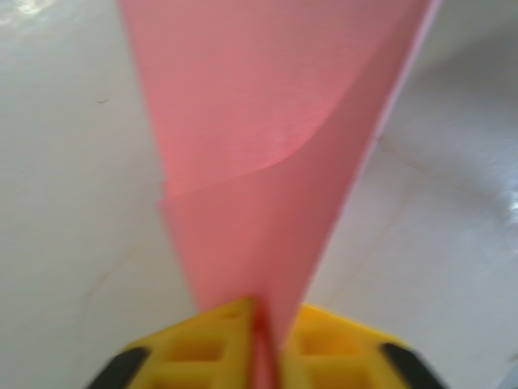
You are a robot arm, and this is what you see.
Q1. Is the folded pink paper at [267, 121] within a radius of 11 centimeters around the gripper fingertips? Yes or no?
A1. Yes

